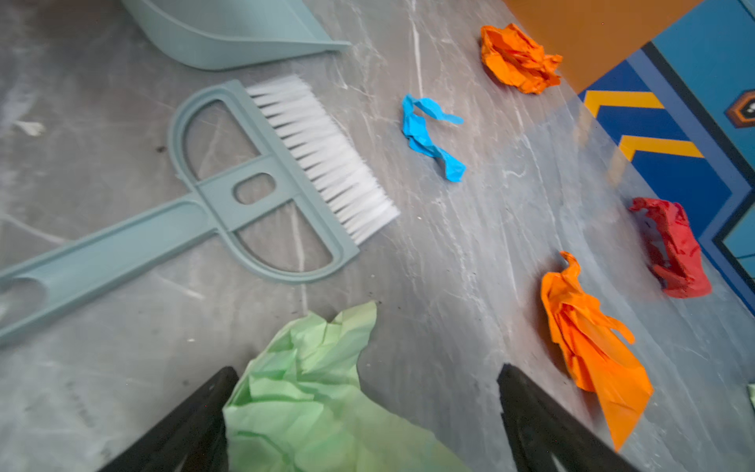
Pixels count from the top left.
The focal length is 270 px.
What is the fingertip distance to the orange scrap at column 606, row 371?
About 19.5 centimeters from the orange scrap at column 606, row 371.
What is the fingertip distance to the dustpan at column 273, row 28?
About 20.1 centimeters from the dustpan at column 273, row 28.
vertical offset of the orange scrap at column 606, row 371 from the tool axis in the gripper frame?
Move 7.9 centimeters down.
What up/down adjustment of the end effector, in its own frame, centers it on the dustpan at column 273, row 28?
It's 11.9 centimeters up.
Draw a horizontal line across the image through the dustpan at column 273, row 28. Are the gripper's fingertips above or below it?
The gripper's fingertips appear below the dustpan at column 273, row 28 in the image.
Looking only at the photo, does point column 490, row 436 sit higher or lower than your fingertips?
In the photo, point column 490, row 436 appears lower than the fingertips.
